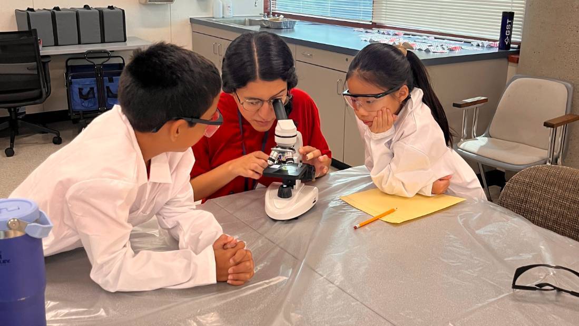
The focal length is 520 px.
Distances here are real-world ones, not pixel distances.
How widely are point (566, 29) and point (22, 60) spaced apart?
3.82m

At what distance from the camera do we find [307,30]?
438 cm

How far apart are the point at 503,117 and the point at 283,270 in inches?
97.5

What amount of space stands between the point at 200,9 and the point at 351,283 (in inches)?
185

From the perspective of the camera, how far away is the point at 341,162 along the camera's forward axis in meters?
3.79

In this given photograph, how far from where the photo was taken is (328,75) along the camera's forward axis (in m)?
3.58

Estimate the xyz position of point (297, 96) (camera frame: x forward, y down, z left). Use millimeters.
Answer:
(1878, -241, -31)

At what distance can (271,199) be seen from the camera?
1.52 m

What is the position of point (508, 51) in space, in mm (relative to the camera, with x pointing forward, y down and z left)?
(3371, -729, -1431)

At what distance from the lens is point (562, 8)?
294cm

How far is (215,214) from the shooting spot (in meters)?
1.50

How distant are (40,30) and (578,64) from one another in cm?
405

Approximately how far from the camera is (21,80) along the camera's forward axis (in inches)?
162

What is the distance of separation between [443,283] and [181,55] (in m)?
0.78

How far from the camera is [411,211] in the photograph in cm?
152

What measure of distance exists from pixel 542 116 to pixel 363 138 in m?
1.74

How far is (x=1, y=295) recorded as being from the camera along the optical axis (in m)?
0.68

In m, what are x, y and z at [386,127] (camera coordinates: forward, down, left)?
(1.68, -0.12, -0.32)

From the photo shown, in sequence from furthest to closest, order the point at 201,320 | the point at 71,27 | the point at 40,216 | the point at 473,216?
the point at 71,27 > the point at 473,216 > the point at 201,320 > the point at 40,216

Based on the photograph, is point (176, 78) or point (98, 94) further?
point (98, 94)

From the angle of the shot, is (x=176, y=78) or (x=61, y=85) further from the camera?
(x=61, y=85)

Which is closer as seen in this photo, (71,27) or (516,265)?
(516,265)

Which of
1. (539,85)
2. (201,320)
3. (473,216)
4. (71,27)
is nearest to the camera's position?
(201,320)
